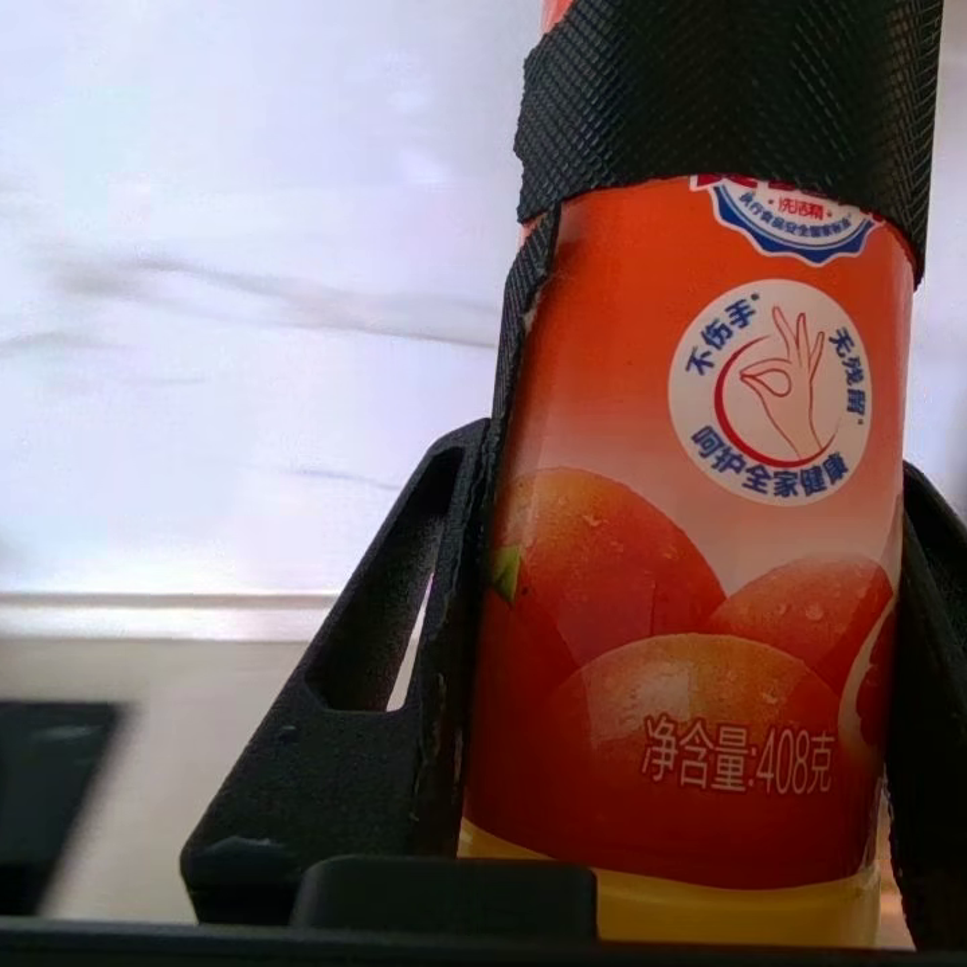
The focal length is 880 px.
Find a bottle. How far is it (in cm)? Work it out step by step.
Pixel: (696, 525)
Edge pixels: (489, 545), (897, 570)
Size in pixels = √((897 − 489)² + (570 − 545)²) = 409 px
Physical size ≈ 4.7 cm
Distance from the camera = focal length × physical size / size in pixels = 880 × 4.7 / 409 = 10.1 cm
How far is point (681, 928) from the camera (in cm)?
8.8
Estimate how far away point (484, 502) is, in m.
0.113
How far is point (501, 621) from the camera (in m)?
0.101
